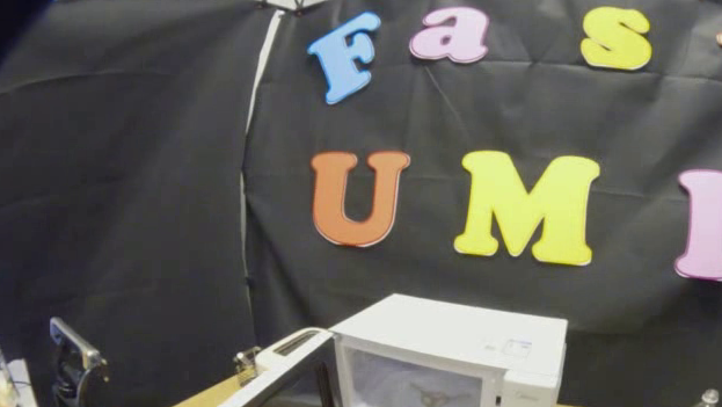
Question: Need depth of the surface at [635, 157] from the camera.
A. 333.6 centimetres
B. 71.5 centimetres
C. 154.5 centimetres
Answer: B

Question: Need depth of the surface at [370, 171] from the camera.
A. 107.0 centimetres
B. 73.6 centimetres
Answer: A

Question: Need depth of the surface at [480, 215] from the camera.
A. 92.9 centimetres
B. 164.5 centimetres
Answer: A

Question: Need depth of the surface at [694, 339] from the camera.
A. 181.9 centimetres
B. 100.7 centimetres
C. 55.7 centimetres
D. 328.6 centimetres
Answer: C

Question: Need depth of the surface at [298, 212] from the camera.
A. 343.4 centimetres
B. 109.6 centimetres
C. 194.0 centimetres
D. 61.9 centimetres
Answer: B

